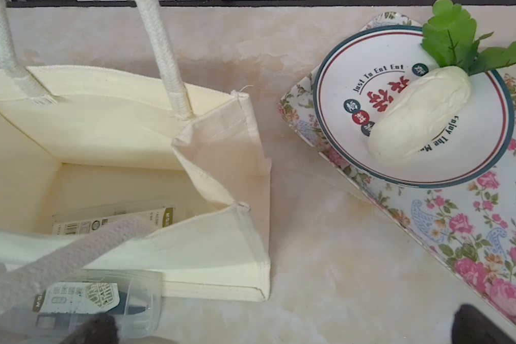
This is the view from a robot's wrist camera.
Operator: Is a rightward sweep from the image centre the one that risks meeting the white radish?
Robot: Yes.
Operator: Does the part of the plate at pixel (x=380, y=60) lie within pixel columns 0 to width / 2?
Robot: No.
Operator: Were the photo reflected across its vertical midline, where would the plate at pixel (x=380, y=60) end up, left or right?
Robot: Left.
